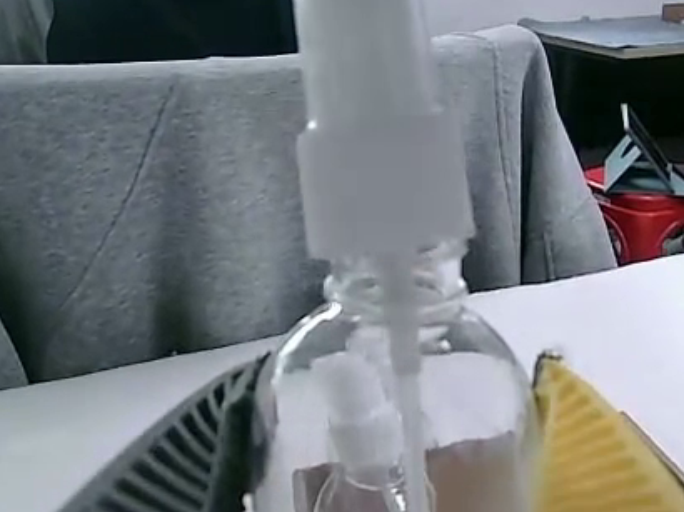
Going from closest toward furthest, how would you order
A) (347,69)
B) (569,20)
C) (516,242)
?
1. (347,69)
2. (516,242)
3. (569,20)

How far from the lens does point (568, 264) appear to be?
59.0cm

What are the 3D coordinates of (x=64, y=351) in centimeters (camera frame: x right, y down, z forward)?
(-17.9, 6.1, 49.5)

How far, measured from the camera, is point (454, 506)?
4.14 inches

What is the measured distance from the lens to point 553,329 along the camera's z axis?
1.704ft

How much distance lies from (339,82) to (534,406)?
0.057 metres

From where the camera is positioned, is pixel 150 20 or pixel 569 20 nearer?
pixel 150 20

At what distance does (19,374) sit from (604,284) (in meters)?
0.420

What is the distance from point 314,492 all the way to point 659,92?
74.64 inches

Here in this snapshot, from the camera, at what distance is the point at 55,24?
0.673m

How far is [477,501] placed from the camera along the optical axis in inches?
4.15

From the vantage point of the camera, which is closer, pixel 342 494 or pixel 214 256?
pixel 342 494

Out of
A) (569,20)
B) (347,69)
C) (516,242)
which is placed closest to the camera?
(347,69)

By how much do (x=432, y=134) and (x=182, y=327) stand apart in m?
0.434

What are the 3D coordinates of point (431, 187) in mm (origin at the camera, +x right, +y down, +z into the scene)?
(11, -8, 92)

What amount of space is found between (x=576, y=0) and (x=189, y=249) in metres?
2.159

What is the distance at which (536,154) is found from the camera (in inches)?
22.18

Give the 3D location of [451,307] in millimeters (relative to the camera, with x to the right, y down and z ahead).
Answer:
(15, 7, 103)

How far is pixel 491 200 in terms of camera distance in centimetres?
55.9

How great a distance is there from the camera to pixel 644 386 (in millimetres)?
452

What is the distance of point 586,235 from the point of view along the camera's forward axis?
58.5 cm

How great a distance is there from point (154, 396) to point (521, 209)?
0.306 metres

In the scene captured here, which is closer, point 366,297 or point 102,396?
point 366,297
